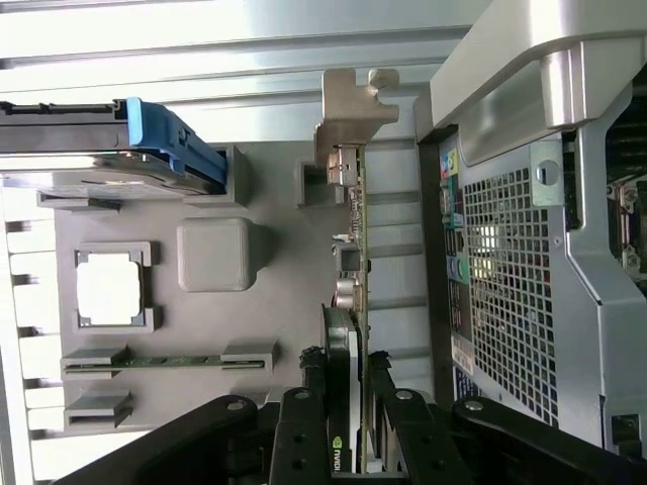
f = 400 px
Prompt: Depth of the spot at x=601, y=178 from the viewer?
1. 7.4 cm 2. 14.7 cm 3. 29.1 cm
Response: 2

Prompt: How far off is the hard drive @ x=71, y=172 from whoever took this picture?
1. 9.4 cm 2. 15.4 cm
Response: 2

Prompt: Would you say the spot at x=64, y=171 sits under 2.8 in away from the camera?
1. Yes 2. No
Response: 2

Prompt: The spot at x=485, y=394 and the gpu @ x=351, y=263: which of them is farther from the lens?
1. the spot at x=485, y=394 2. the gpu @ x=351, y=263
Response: 1

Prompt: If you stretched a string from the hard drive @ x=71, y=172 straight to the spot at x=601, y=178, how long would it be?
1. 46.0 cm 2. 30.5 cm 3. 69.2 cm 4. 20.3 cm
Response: 4

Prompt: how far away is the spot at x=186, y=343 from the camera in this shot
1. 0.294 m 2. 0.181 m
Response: 1

